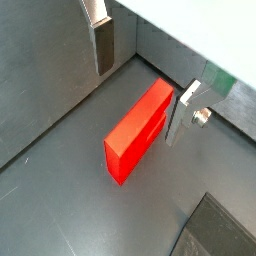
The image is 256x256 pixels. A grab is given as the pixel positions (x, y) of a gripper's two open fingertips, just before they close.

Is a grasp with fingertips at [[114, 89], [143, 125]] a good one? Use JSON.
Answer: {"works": false, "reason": "finger_hits_object"}

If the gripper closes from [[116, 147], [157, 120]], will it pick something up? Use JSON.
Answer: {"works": false, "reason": "too_narrow"}

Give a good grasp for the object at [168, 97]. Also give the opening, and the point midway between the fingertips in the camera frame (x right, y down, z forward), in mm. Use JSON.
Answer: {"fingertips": [[119, 116], [159, 151]], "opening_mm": 64, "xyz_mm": [17, 4, 204]}

